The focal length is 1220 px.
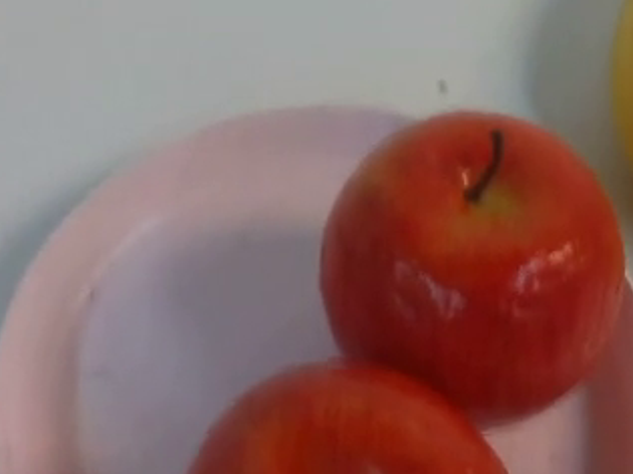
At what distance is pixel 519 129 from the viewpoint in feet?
1.03

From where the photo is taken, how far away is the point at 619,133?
1.268ft

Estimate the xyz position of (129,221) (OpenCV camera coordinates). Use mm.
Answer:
(-58, -5, 376)

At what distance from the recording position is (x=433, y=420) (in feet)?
0.88

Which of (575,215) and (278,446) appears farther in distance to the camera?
(575,215)

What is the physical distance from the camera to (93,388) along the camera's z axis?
35.3cm

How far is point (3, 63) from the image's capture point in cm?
42.4

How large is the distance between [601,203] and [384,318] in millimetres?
63

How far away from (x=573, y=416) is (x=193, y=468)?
12.2cm

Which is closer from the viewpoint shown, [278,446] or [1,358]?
[278,446]

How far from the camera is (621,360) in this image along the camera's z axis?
13.64 inches

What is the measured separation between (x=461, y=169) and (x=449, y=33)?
13.9 cm

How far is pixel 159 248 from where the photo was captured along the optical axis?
0.38m

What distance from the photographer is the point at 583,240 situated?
0.976 feet

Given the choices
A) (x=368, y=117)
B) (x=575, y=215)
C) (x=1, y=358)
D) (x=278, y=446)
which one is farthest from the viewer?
(x=368, y=117)

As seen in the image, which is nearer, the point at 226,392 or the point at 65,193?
the point at 226,392

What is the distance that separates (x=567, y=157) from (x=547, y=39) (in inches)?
5.06

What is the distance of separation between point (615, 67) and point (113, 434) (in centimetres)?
19.4

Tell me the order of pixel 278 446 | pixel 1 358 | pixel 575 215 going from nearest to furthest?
pixel 278 446 → pixel 575 215 → pixel 1 358

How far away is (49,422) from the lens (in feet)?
1.13

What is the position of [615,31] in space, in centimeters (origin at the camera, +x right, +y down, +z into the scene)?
(9.9, -6.8, 40.0)

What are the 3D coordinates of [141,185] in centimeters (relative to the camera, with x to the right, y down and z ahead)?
(-5.4, -1.6, 37.7)

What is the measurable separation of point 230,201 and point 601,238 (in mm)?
130
